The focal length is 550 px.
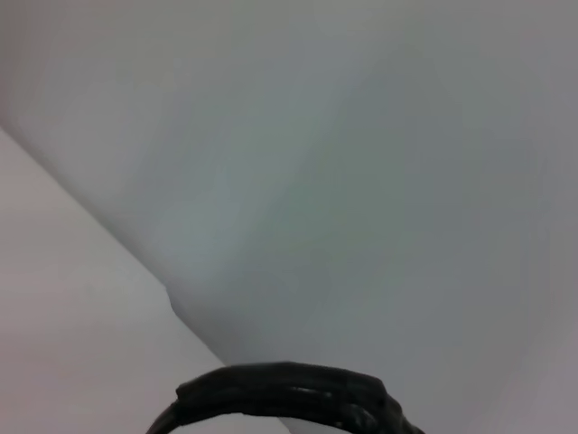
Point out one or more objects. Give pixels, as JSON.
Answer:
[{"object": "handle", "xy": [289, 396]}]

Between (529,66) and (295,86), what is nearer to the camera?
(529,66)

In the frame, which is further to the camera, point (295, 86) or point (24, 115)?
point (24, 115)

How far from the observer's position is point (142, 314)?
1.720 feet

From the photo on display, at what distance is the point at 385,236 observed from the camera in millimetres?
483

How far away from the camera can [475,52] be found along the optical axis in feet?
1.493

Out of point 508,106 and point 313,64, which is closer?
point 508,106

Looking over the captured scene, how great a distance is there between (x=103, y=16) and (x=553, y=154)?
0.545 m

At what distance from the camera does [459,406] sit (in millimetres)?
443

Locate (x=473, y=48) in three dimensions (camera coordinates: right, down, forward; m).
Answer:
(0.148, -0.140, 0.456)

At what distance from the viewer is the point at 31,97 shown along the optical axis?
0.751 metres

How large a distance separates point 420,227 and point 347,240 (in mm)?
69

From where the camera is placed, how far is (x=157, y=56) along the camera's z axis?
63.8cm

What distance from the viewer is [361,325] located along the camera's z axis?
1.605 feet

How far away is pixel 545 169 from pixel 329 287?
0.684ft

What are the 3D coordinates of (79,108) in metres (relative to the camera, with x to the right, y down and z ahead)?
(-0.274, -0.139, 0.704)

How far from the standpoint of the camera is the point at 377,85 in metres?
0.498

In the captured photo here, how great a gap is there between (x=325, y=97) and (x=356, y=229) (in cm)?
13.1
